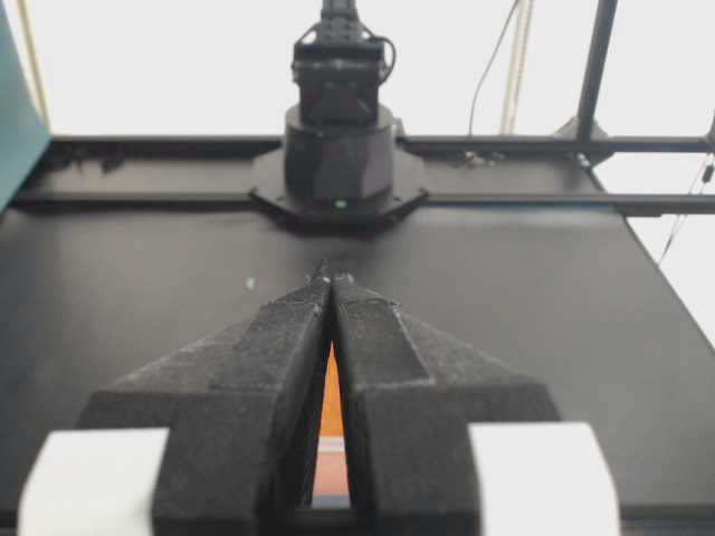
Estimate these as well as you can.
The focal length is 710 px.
measured depth of the point at [461, 218] = 67.6 centimetres
camera-to-point at [409, 220] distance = 66.9 centimetres
camera-to-point at [652, 409] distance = 44.5 centimetres
farther one between the point at [377, 262] and the point at [118, 360] = the point at [377, 262]
